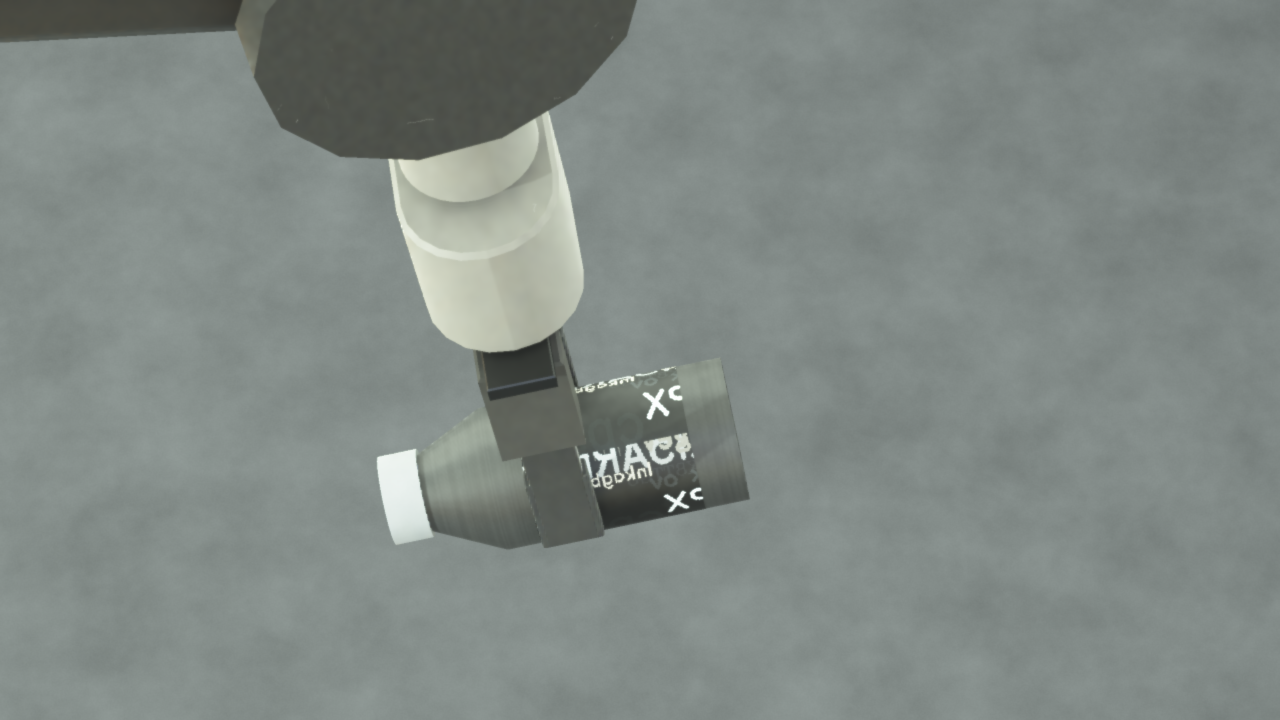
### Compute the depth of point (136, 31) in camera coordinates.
1.06 metres.

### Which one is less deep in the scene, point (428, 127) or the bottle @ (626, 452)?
It looks like point (428, 127) is nearer.

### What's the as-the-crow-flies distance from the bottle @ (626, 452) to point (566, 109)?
They're about 1.44 metres apart.

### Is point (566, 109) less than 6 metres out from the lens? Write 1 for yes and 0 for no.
1

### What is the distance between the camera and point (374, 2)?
Around 1.04 metres.

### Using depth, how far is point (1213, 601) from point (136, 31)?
About 1.55 metres.

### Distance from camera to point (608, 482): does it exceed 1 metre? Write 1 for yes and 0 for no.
1

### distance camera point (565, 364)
That's 1.23 metres.

